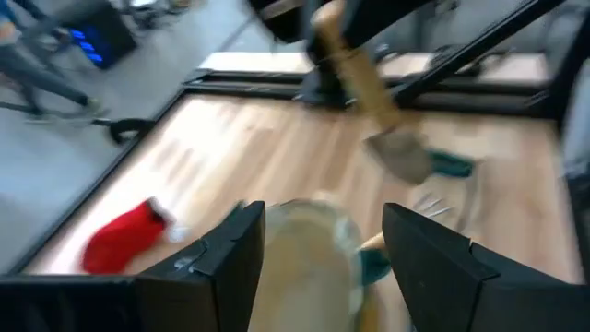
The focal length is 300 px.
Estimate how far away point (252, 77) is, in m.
0.706
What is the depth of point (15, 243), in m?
1.682
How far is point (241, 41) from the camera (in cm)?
278.6
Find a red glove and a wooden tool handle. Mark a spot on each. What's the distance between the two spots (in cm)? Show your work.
Red glove: pixel (125, 238), depth ≈ 41.6 cm
Wooden tool handle: pixel (351, 60), depth ≈ 17.1 cm
Offset across the image ≈ 31.5 cm
Depth offset = 41.6 − 17.1 = 24.5 cm
Total distance = √(offset across the image² + depth offset²) = √(31.5² + 24.5²) = 39.9 cm
